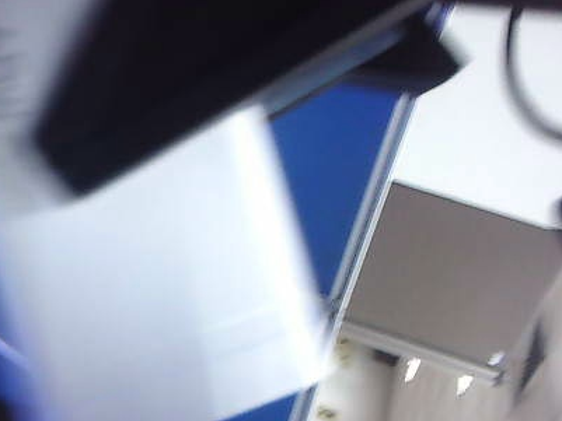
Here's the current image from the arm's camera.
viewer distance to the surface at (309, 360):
9 centimeters
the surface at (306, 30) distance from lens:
8 centimeters
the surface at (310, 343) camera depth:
9 centimeters
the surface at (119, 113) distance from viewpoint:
8 centimeters
